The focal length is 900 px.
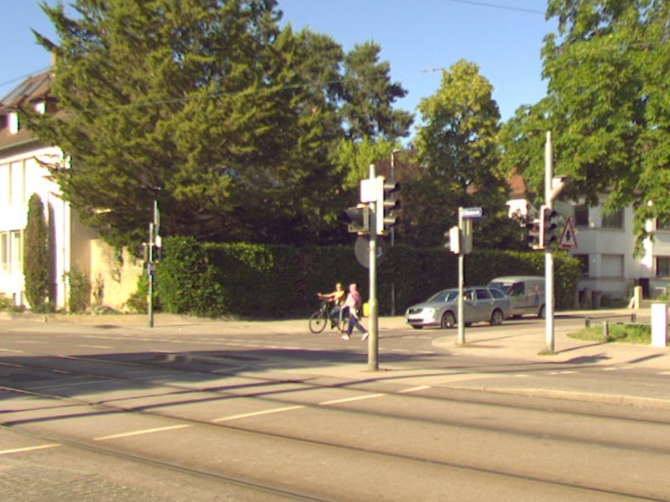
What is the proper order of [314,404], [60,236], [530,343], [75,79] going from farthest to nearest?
1. [60,236]
2. [75,79]
3. [530,343]
4. [314,404]

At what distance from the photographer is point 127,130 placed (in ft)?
107

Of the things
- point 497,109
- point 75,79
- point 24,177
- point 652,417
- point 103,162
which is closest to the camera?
point 652,417

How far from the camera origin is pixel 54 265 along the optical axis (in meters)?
39.4

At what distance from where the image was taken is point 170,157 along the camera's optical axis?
3671cm

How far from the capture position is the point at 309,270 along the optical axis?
1428 inches

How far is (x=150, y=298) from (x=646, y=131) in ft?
57.8

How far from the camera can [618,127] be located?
84.4ft

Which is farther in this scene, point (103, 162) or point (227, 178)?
point (227, 178)

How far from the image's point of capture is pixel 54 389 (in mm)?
12791

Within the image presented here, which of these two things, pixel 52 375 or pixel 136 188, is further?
pixel 136 188

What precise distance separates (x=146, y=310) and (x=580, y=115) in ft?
58.7

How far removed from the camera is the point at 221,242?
35895 mm

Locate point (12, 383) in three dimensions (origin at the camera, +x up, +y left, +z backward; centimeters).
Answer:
(-190, 472, -1370)

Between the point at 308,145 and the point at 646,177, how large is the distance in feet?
49.7

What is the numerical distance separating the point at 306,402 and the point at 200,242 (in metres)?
26.7

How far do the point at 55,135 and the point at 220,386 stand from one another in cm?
2217

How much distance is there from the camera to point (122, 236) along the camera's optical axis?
34450mm

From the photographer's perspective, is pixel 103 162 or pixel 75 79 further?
pixel 75 79

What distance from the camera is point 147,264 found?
117 feet

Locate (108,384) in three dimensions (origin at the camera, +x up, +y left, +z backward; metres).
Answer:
(-1.88, 3.25, -13.39)

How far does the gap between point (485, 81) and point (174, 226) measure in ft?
58.1

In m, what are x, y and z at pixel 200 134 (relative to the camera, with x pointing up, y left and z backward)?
(3.89, 4.59, -31.63)
